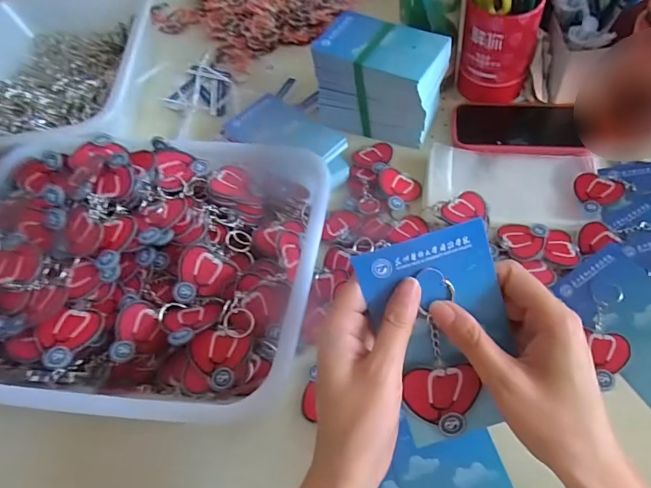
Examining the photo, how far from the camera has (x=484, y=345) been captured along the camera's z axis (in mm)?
229

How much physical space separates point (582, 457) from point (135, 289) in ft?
1.224

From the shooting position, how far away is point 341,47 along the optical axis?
47.9 cm

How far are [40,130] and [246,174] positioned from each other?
0.273m

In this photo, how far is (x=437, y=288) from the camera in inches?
9.85

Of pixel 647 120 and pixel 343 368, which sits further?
pixel 647 120

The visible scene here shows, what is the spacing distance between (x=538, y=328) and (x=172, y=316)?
1.012ft

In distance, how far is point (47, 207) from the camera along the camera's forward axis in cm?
42.8

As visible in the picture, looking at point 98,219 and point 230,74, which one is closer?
point 98,219

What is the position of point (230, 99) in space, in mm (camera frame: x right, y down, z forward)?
(-130, -204, 625)

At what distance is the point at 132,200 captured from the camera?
0.433 m

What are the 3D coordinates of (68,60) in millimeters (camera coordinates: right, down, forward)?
(-374, -271, 690)

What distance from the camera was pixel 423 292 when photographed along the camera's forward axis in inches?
9.86

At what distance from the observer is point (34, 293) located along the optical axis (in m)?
0.410

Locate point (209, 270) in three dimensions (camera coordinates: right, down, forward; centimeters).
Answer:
(-10.4, 2.5, 40.9)

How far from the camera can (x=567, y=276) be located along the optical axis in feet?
1.293

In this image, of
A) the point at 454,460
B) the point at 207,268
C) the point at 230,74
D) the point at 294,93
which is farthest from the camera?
the point at 230,74

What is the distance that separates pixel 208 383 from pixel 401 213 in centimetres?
25.7

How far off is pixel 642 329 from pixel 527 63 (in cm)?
34.1

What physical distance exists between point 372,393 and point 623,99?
47.7 centimetres

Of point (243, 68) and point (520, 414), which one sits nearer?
point (520, 414)

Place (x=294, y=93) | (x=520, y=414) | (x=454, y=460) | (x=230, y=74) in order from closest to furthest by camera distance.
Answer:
(x=520, y=414)
(x=454, y=460)
(x=294, y=93)
(x=230, y=74)

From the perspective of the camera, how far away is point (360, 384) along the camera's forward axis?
0.225 metres
